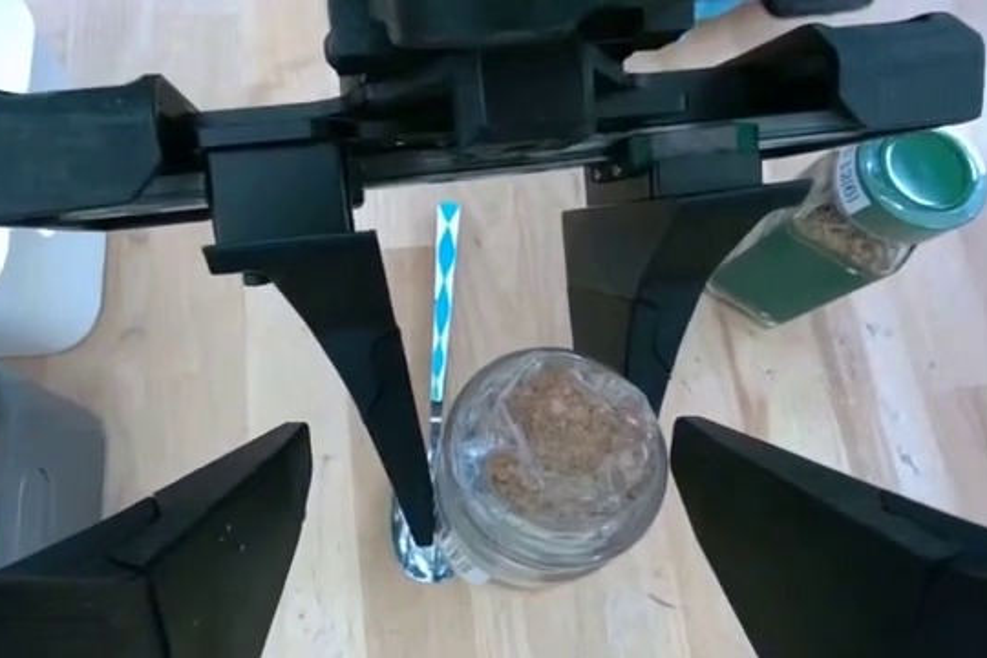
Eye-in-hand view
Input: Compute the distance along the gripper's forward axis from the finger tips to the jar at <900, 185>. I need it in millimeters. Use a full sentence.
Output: Depth-wise, along the approach, the jar at <900, 185> lies in front of the fingers by 107 millimeters.
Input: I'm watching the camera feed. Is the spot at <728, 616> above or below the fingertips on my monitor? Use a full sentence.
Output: The spot at <728, 616> appears below the fingertips in the shot.
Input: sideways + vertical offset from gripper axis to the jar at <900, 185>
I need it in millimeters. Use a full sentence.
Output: The gripper is lined up with the jar at <900, 185> once it moves 147 millimeters right and 35 millimeters up.
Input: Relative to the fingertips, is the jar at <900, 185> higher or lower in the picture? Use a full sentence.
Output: The jar at <900, 185> is higher in the picture.
